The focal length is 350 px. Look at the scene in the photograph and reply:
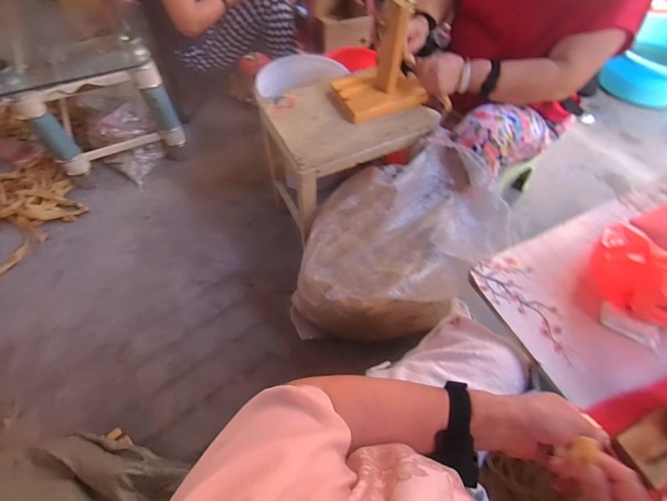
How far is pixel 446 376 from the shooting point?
1.761 feet

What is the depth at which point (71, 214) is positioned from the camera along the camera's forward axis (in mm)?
1258

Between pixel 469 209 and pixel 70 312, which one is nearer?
pixel 469 209

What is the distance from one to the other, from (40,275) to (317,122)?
1031 mm

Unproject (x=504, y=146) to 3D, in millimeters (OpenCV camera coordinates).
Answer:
(399, -242, 821)

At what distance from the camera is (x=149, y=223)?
128.2cm

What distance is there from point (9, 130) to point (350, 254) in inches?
69.48

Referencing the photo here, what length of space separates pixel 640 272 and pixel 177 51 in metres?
1.513

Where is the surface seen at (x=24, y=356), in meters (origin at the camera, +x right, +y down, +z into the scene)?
(-0.891, 0.306, 1.015)

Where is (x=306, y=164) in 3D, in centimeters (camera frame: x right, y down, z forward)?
(-5.9, -19.1, 78.1)

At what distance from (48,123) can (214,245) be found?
65.7 cm

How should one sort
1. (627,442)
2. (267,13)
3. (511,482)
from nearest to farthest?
1. (627,442)
2. (511,482)
3. (267,13)

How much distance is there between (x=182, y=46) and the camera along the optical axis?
1.297 meters

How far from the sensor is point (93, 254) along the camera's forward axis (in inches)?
47.22

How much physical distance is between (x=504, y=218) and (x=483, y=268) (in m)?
0.318

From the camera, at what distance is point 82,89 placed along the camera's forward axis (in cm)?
110.2

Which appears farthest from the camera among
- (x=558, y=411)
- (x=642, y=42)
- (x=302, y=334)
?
(x=642, y=42)

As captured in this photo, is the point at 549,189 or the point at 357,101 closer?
the point at 357,101

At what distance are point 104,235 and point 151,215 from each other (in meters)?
0.163

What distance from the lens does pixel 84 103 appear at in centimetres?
127.2

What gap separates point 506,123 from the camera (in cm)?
79.8

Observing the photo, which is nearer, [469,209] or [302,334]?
[469,209]

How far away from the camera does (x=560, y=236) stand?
635mm
